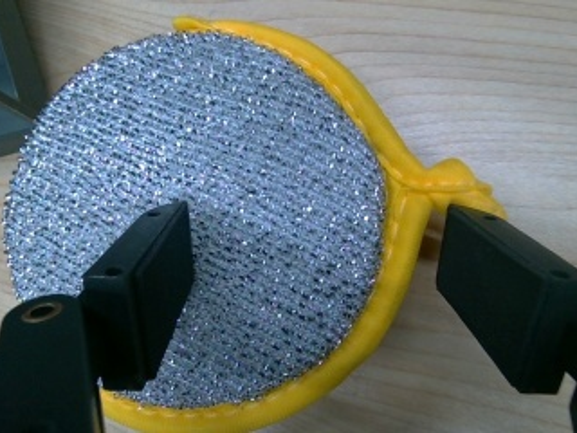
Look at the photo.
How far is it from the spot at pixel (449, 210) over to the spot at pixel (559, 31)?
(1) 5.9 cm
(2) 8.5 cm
2
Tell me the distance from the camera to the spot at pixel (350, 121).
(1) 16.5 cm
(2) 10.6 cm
2
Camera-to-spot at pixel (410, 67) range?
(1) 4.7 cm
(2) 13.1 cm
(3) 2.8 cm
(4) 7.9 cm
2
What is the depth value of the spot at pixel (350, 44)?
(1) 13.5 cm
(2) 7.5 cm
1
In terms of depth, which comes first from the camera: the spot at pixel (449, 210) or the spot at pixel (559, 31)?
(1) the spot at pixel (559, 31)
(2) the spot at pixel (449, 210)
2
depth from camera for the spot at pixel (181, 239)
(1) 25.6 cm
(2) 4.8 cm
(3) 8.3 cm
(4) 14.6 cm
3
